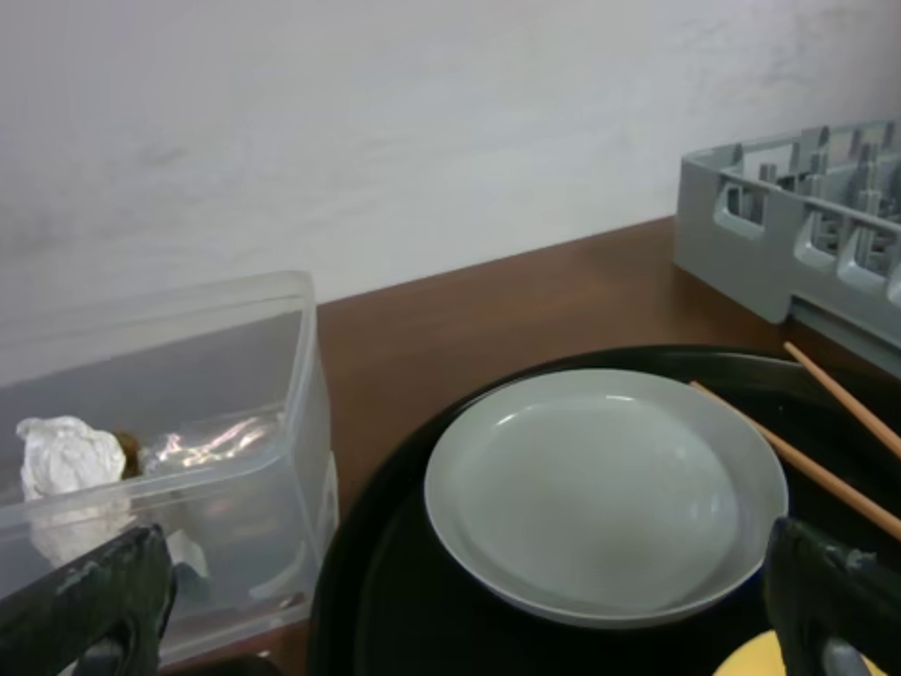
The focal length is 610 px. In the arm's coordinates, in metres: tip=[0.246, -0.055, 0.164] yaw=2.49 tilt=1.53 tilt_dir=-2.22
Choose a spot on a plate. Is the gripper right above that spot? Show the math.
Plate: pixel (592, 492)
Where the gripper would land: below the image
Error right in the image ≈ 0.046 m
Error up in the image ≈ 0.194 m
Image right, in the arm's axes = (cos(yaw), sin(yaw)) = (cos(2.49), sin(2.49)) = (-0.795, 0.606)
Image up, in the arm's axes = (-sin(yaw), cos(yaw)) = (-0.606, -0.795)
Move = error right × image right + error up × image up = 0.046 × (-0.795, 0.606) + 0.194 × (-0.606, -0.795) = (-0.154, -0.126) m
Goal = tip + move = (0.246, -0.055) + (-0.154, -0.126) = (0.092, -0.181) m
Distance to move = √((-0.154)² + (-0.126)²) = 0.199 m
Lined up (within 0.02 m)? 0.199 ≥ 0.02, so no
